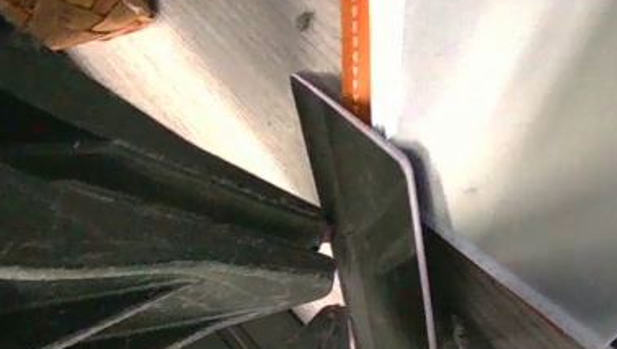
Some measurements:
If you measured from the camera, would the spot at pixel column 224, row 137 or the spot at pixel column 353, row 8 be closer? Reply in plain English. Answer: It's the spot at pixel column 353, row 8.
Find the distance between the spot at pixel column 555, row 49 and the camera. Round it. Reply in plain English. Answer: About 4 inches from the camera.
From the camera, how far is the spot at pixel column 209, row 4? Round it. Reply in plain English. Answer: Estimated at 7 inches.
